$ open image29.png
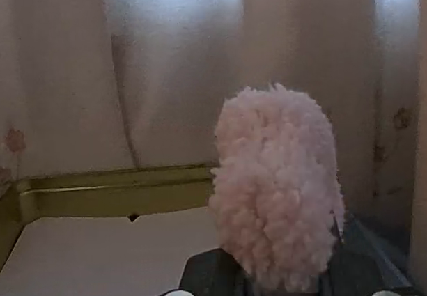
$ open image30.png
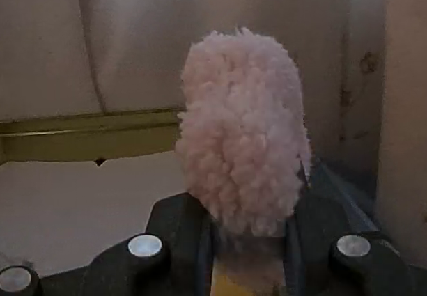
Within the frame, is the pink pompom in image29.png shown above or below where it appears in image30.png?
below

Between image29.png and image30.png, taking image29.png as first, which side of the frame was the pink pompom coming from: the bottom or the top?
the bottom

